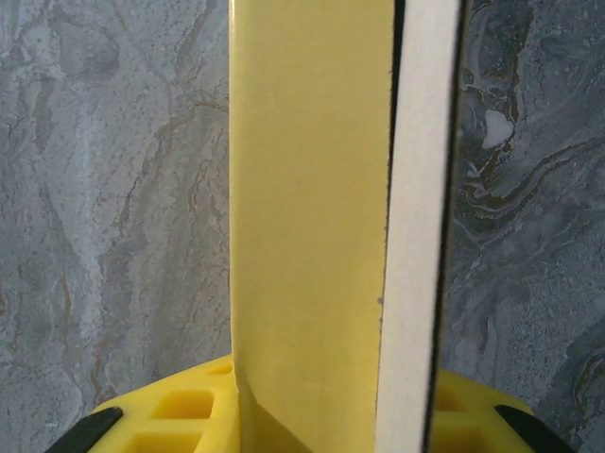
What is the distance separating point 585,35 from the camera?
20.8cm

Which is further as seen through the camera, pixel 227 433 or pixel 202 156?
pixel 202 156

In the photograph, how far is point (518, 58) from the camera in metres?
0.205

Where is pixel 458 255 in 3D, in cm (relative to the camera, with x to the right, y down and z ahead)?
(8.8, 1.6, 21.1)

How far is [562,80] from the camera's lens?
0.686 feet

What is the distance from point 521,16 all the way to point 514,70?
2.9 centimetres

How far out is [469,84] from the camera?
0.666 ft

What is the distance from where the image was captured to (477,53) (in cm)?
20.2

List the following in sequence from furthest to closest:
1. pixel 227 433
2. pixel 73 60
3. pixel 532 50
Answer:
pixel 532 50
pixel 73 60
pixel 227 433

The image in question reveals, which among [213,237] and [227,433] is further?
[213,237]

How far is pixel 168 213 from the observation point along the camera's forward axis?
19.1 cm

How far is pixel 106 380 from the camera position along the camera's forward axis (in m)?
0.194

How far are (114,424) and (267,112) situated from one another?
0.057m

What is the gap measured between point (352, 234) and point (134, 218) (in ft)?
0.522

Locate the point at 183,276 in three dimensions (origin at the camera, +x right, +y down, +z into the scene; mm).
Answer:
(-63, 26, 194)

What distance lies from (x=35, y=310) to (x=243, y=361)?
17.6 cm

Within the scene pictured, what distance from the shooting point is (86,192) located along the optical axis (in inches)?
7.31

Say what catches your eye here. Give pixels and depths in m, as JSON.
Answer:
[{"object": "yellow card", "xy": [307, 237], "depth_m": 0.062}]
